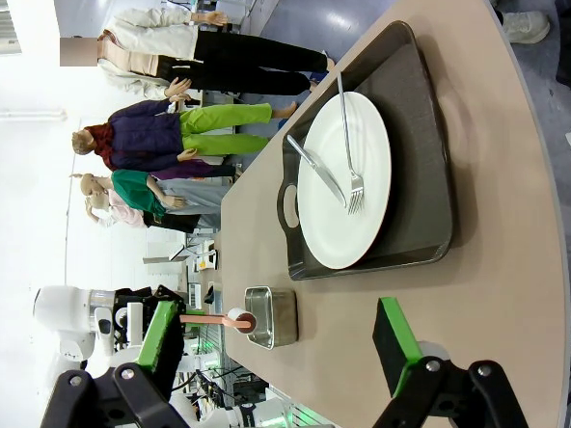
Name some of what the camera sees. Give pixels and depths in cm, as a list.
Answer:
- table (496, 298): 27.8 cm

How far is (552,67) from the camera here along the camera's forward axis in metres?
0.891

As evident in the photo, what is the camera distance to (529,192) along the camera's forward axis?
0.251m

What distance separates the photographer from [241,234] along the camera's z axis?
1.064 m

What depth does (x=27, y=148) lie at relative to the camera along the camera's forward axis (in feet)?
12.210

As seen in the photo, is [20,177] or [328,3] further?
[20,177]

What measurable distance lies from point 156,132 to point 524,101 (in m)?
2.433

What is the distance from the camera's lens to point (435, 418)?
32.3 centimetres

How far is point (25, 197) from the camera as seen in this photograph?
360.1 centimetres

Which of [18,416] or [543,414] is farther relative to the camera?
[18,416]

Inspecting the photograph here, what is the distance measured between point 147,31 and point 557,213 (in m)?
1.969

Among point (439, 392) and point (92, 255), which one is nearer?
point (439, 392)

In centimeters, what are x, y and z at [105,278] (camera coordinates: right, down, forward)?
(-218.5, 77.7, 382.7)

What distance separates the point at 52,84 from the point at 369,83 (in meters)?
4.691

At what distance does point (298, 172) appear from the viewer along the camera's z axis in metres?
0.672

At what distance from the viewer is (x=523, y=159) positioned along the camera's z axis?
10.12 inches

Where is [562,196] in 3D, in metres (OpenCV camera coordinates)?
(0.903, -0.059, 0.886)

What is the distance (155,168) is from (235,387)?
1.610 m
